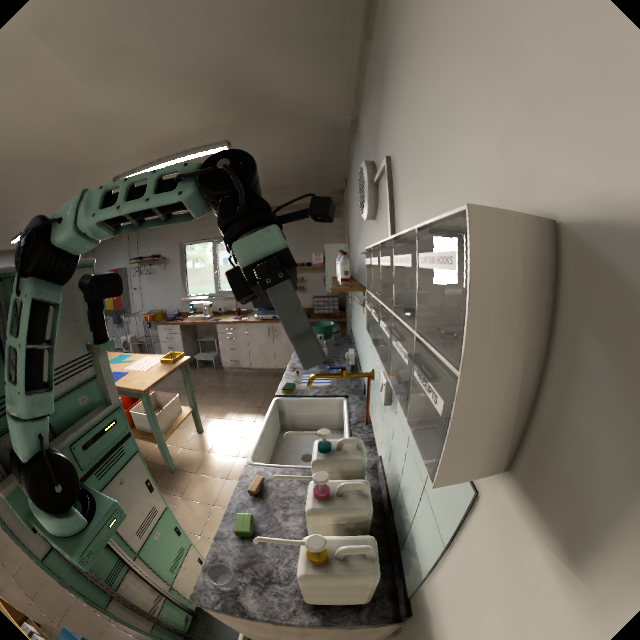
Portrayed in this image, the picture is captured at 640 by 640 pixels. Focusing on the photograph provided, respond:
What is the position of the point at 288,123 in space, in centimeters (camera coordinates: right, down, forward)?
(-20.8, -129.5, 136.9)

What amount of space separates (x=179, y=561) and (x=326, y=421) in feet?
3.83

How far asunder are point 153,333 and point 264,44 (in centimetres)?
516.4

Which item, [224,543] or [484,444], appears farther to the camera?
[224,543]

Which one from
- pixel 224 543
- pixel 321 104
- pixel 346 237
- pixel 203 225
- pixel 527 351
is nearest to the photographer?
pixel 527 351

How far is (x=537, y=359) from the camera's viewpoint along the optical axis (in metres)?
0.15

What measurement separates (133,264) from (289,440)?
4.86m

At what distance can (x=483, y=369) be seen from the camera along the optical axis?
159mm

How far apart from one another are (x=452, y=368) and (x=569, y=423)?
0.11 m

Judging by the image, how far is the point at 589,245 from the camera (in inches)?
4.01

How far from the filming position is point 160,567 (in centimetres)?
52.4

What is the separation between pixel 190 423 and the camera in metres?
2.54

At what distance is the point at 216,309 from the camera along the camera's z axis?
14.119 feet

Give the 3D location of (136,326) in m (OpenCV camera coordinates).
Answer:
(-3.800, 0.135, 4.469)

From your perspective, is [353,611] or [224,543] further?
[224,543]

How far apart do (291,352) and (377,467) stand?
9.795 ft

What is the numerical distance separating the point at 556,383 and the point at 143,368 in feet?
8.29

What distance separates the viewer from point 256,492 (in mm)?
761

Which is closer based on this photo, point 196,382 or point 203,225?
point 196,382

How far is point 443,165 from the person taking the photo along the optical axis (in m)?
0.32

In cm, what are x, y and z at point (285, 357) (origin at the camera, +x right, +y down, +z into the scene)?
(-51.6, 56.1, 384.6)

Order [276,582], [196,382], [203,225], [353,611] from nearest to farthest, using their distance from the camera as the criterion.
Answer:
[353,611]
[276,582]
[196,382]
[203,225]

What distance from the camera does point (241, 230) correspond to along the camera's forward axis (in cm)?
24.9
